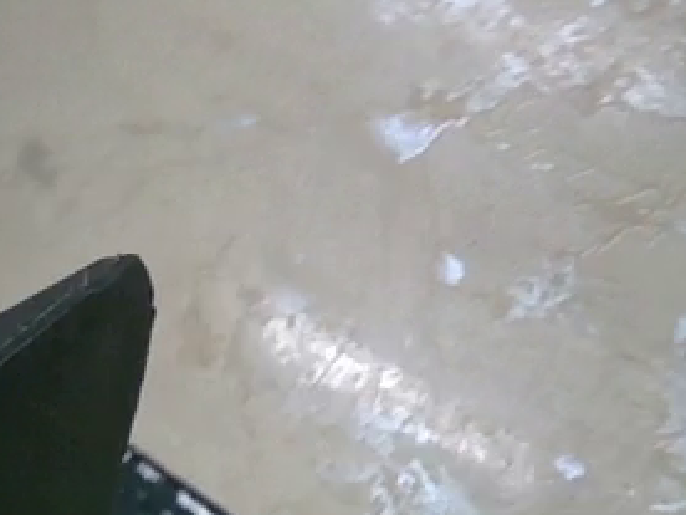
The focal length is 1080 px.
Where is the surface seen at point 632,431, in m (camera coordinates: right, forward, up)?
(0.084, 0.313, -0.050)

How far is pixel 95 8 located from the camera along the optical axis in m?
0.427

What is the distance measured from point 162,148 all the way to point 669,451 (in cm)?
21.1

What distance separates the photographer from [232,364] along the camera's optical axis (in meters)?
0.382

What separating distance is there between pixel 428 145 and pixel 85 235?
5.69 inches

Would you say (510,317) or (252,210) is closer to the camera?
(510,317)

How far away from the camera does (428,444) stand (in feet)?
1.128

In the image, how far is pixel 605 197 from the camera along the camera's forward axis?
12.63 inches

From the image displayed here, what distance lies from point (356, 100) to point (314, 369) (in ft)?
0.298

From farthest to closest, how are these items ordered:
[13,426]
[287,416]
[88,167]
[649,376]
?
1. [88,167]
2. [287,416]
3. [649,376]
4. [13,426]

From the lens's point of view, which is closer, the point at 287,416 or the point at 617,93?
the point at 617,93

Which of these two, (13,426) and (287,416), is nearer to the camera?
(13,426)

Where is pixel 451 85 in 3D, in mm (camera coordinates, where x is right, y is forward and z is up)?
(36, 349, 56)

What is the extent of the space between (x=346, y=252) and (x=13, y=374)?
0.849 feet

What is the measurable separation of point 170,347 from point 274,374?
0.147 ft

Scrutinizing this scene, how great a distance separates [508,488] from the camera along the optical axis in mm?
330

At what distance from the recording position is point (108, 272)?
0.138m

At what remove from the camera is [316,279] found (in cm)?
36.8

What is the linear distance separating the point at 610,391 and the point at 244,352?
0.422ft

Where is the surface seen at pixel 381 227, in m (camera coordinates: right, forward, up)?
(0.013, 0.358, 0.010)

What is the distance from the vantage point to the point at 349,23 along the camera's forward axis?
37.0 cm

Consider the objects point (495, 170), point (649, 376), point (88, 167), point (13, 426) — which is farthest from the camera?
point (88, 167)

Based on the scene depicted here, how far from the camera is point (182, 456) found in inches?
15.34
